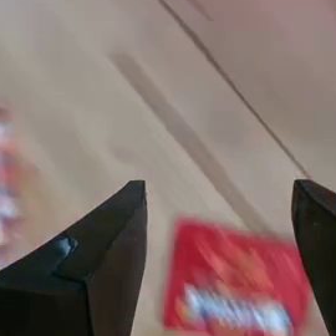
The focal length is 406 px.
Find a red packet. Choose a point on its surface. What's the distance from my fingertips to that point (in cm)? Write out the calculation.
Where the fingertips would meet: pixel (232, 201), depth ≈ 10.9 cm
Red packet: pixel (239, 284), depth ≈ 23.2 cm
Ahead = object depth - fingertip depth = 23.2 - 10.9 = 12.3 cm
Right of the fingertips ≈ 1.6 cm
Down from the fingertips ≈ 6.9 cm
Straight-line distance = √(ahead² + right² + down²) = √(12.3² + 1.6² + 6.9²) = 14.2 cm
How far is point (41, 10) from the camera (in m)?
0.244
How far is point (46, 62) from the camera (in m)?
0.249
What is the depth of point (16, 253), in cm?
28.2
